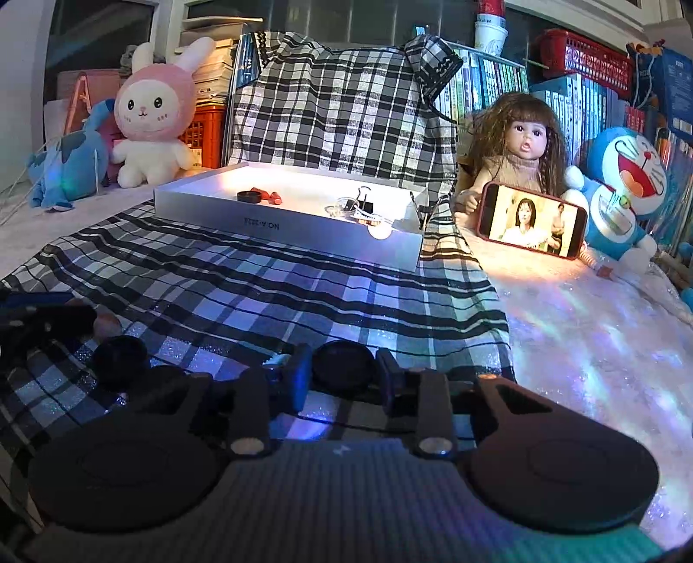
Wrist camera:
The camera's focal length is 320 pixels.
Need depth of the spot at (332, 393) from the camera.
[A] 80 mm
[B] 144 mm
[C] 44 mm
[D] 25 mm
[B] 144 mm
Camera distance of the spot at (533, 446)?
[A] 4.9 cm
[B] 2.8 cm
[A] 4.9 cm
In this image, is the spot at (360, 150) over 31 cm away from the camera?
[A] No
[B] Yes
[B] Yes
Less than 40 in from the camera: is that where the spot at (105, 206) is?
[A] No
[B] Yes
[B] Yes
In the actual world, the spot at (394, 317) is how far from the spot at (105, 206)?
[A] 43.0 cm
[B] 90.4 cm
[A] 43.0 cm
